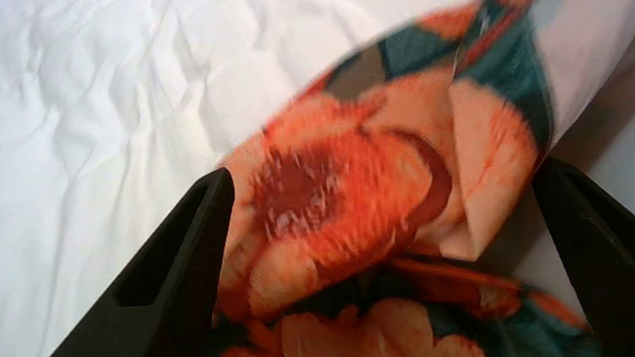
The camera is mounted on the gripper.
depth excess of the spot at x=173, y=93 over the spot at x=434, y=0 (mm): 58
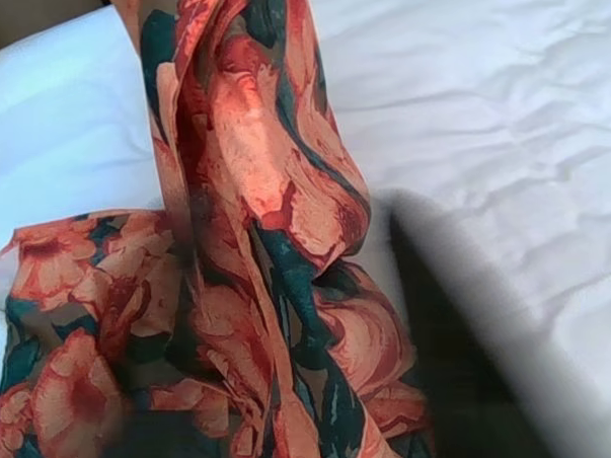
depth excess of the spot at x=32, y=111 over the spot at x=134, y=309 (mm): 174
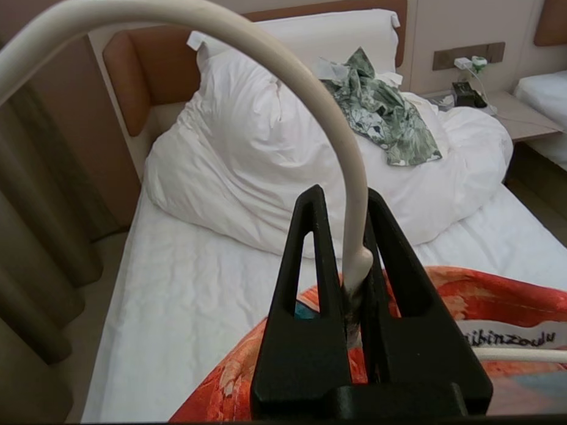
depth excess of the spot at x=406, y=23 over the spot at x=335, y=72 (mm): 662
